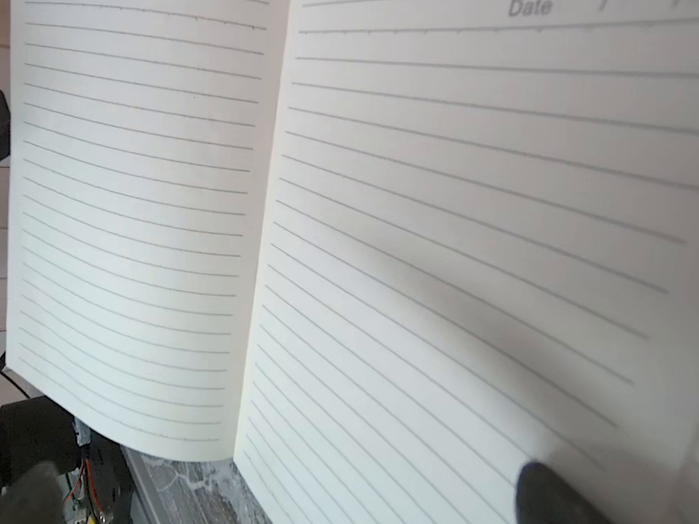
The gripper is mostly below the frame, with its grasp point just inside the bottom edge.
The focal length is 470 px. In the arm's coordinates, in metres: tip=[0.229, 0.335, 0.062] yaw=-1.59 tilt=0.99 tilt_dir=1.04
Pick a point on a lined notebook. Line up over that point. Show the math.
Lined notebook: at (523, 171)
Where the gripper would land: (443, 425)
Error right in the image: about 0.019 m
Error up in the image: about 0.062 m
Image right, in the arm's axes = (cos(yaw), sin(yaw)) = (cos(-1.59), sin(-1.59)) = (-0.019, -1.000)
Image up, in the arm's axes = (-sin(yaw), cos(yaw)) = (1.000, -0.019)
Move = error right * image right + error up * image up = 0.019 * (-0.019, -1.000) + 0.062 * (1.000, -0.019) = (0.062, -0.020) m
Goal = tip + move = (0.229, 0.335) + (0.062, -0.020) = (0.291, 0.315) m
Length of the move = sqrt(0.062^2 + (-0.020)^2) = 0.065 m
Lined up already (within 0.02 m)? 0.065 >= 0.02, so no
